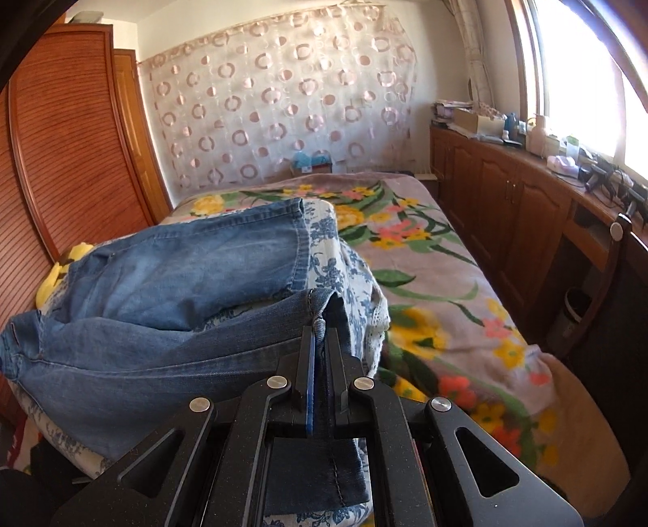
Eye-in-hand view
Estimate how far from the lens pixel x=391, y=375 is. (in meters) 0.417 meters
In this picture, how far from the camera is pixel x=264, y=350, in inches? 5.3 inches
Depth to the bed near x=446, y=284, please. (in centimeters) 59.5 centimeters
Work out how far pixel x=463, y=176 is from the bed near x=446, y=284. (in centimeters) 120.5 centimeters
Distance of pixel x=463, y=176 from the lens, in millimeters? 1375 millimeters
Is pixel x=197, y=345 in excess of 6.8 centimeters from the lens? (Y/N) Y
